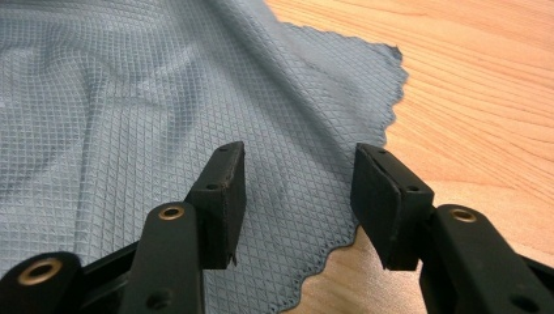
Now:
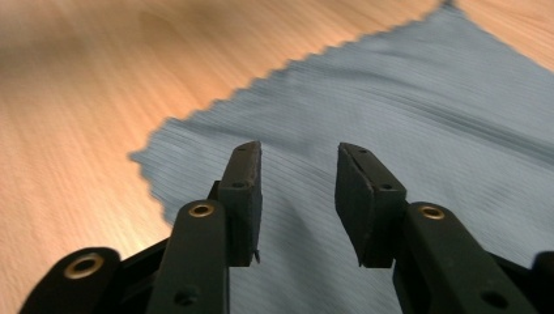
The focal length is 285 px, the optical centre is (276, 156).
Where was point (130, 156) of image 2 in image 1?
out of view
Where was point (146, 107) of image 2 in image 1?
out of view
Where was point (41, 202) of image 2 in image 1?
out of view
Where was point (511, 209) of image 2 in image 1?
[141, 124]
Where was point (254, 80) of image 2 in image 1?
out of view
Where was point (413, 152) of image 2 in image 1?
[43, 99]
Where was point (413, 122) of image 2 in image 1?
[53, 69]
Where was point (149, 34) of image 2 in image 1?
out of view
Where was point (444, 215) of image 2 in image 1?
on the gripper
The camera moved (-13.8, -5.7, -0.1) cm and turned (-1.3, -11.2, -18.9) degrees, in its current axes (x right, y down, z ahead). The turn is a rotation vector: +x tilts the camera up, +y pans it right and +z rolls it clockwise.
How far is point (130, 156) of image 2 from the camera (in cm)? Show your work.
In image 1: out of view, so can't triangulate
Depth ≈ 14.8 cm
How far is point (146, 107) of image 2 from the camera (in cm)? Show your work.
In image 1: out of view, so can't triangulate
Depth ≈ 16.4 cm
